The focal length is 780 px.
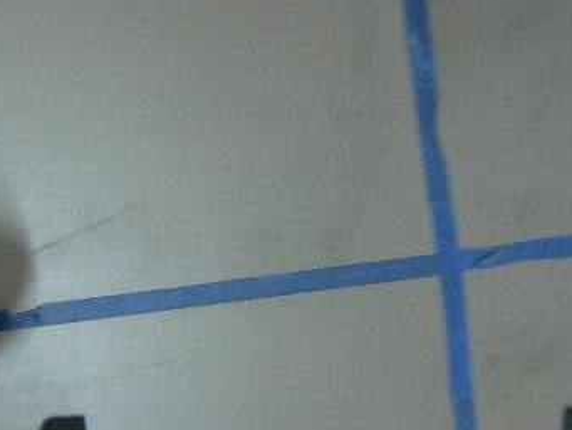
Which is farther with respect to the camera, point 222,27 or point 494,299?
point 494,299

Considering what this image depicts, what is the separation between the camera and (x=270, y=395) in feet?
1.039

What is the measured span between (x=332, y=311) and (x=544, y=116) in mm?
107

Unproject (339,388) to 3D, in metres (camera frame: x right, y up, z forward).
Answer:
(0.021, -0.068, 0.316)

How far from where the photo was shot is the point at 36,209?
0.969ft

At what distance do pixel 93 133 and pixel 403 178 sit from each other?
117 millimetres

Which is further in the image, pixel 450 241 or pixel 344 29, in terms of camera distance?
pixel 450 241

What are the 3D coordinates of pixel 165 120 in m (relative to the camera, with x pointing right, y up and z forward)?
(-0.045, 0.035, 0.286)

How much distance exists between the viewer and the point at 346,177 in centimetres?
29.2

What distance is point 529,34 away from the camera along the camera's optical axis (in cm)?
27.7

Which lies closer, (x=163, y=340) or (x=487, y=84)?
(x=487, y=84)

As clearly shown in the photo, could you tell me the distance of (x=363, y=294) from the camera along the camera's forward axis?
12.00 inches

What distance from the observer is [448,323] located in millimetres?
308

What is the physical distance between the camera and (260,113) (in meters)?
0.285

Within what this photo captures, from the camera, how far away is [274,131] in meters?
0.287

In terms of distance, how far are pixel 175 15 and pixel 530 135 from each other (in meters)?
0.137

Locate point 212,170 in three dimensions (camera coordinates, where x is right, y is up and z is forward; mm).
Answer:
(-28, 17, 291)

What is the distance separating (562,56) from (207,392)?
0.186 m

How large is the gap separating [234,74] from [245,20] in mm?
20

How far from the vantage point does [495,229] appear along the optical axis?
29.7 centimetres

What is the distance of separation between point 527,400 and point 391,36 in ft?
0.502
